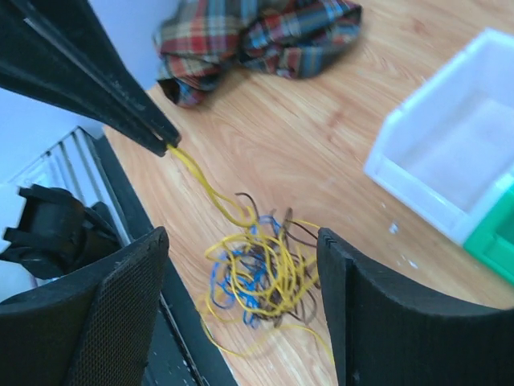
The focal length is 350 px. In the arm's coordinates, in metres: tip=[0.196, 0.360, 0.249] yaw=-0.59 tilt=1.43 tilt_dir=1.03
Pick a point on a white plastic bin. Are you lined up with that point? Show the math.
White plastic bin: pixel (507, 98)
Spot straight below the gripper: (329, 330)
Error right in the image ≈ 0.219 m
Error up in the image ≈ 0.219 m
Image right, in the arm's axes = (cos(yaw), sin(yaw)) = (cos(-0.59), sin(-0.59)) = (0.831, -0.556)
Image up, in the arm's axes = (-sin(yaw), cos(yaw)) = (0.556, 0.831)
Move = error right · image right + error up · image up = 0.219 · (0.831, -0.556) + 0.219 · (0.556, 0.831) = (0.304, 0.060) m
Goal = tip + move = (0.196, 0.360) + (0.304, 0.060) = (0.500, 0.420) m
Distance to move = √(0.304² + 0.060²) = 0.310 m
Lined up (within 0.02 m)? 0.310 ≥ 0.02, so no
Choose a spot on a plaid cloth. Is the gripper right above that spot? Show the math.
Plaid cloth: pixel (284, 38)
Spot straight below the gripper: (329, 330)
Error right in the image ≈ -0.014 m
Error up in the image ≈ 0.382 m
Image right, in the arm's axes = (cos(yaw), sin(yaw)) = (cos(-0.59), sin(-0.59)) = (0.831, -0.556)
Image up, in the arm's axes = (-sin(yaw), cos(yaw)) = (0.556, 0.831)
Move = error right · image right + error up · image up = -0.014 · (0.831, -0.556) + 0.382 · (0.556, 0.831) = (0.201, 0.325) m
Goal = tip + move = (0.196, 0.360) + (0.201, 0.325) = (0.397, 0.685) m
Distance to move = √(0.201² + 0.325²) = 0.382 m
Lined up (within 0.02 m)? 0.382 ≥ 0.02, so no
